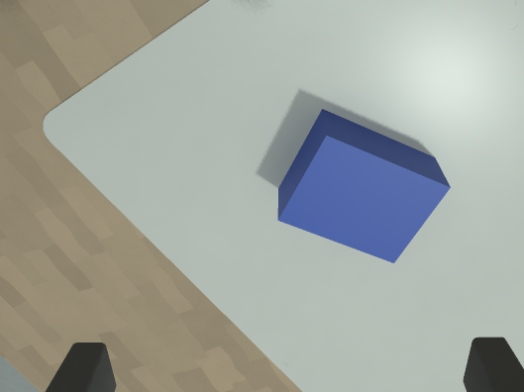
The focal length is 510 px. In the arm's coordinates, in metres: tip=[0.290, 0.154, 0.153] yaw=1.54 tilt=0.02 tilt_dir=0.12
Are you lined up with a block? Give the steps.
Block: pixel (359, 188)
Where the gripper would land: (286, 110)
Offset right in the picture ≈ 0.032 m
Offset up in the picture ≈ -0.025 m
Picture right, in the arm's axes = (cos(yaw), sin(yaw)) = (cos(1.54), sin(1.54)) = (0.031, 1.000)
Picture up, in the arm's axes = (-sin(yaw), cos(yaw)) = (-1.000, 0.031)
Move = offset right · picture right + offset up · picture up = 0.032 · (0.031, 1.000) + (-0.025) · (-1.000, 0.031) = (0.026, 0.031) m
Goal = tip + move = (0.290, 0.154) + (0.026, 0.031) = (0.316, 0.185) m
Length of the move = √(0.026² + 0.031²) = 0.040 m
Lined up (within 0.02 m)? 0.040 ≥ 0.02, so no
